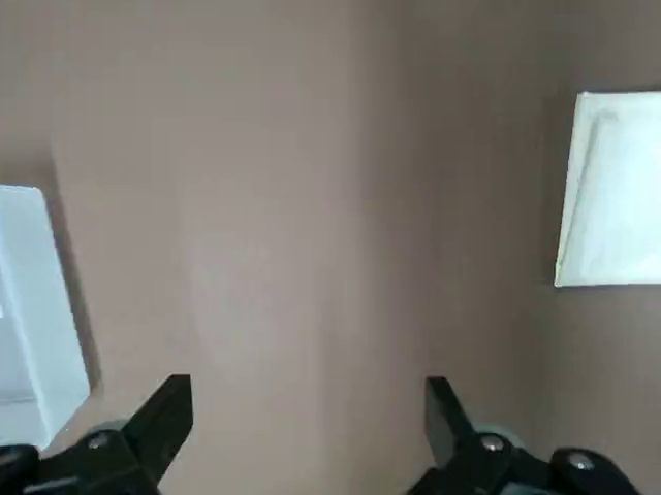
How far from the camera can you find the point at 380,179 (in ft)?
1.716

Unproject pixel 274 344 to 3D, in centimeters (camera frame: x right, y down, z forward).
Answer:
(-8.2, 13.0, 56.8)

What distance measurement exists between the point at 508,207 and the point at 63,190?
1.928 ft

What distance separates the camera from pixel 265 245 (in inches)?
21.22

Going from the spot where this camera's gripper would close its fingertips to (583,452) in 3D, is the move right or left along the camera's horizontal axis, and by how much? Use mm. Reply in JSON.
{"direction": "right", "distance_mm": 66}

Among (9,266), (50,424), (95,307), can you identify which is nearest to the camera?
(9,266)

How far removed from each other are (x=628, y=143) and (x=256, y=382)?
596mm

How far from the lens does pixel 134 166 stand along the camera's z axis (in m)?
0.515

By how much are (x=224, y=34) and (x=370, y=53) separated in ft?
0.588

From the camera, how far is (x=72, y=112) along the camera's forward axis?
50.1 centimetres

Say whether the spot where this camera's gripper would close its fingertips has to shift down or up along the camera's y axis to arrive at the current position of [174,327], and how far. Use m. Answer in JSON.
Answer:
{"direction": "down", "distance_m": 0.054}

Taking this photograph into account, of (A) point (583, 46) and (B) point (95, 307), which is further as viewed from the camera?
(B) point (95, 307)

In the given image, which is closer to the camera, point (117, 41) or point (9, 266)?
point (9, 266)

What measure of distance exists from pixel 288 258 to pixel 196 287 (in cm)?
13.3

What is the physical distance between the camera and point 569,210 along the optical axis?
53.2 centimetres

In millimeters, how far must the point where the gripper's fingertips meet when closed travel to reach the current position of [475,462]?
78

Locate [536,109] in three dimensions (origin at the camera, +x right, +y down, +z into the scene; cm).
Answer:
(26.1, -18.3, 50.7)

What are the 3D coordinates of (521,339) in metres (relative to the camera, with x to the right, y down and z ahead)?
(0.270, 0.124, 0.571)

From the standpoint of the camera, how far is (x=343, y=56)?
492 mm

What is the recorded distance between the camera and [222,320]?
1.837ft

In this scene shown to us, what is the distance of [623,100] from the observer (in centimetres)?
50.2

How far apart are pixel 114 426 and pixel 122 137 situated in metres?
0.418

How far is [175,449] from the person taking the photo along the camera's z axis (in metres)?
0.126

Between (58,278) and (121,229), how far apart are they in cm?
10.7

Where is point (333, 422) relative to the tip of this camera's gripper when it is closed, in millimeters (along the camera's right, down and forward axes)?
(9, 201, 438)

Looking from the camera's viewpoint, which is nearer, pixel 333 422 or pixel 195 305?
pixel 195 305

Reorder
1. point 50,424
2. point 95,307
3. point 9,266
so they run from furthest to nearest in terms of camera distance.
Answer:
1. point 95,307
2. point 50,424
3. point 9,266
